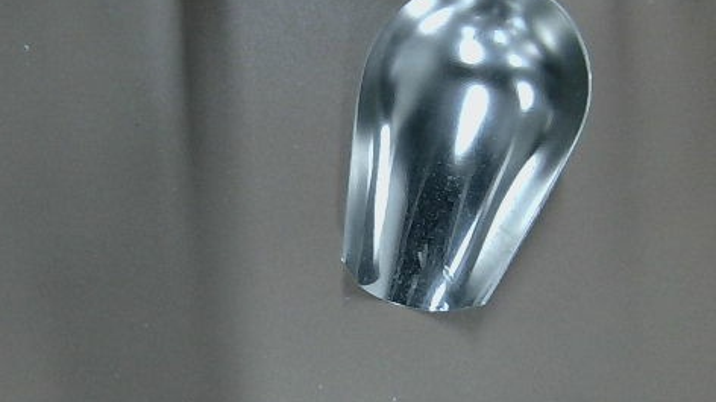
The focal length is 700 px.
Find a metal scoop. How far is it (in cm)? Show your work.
Location: (474, 102)
Endpoints: (361, 89), (581, 126)
Size in the image = √((581 - 361)² + (126 - 89)²) = 223 px
Real size ≈ 9.5 cm
Distance from the camera = focal length · real size / size in the image = 700 · 9.5 / 223 = 29.8 cm
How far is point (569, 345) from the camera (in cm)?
33.7
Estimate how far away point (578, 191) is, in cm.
33.6
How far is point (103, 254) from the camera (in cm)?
33.9
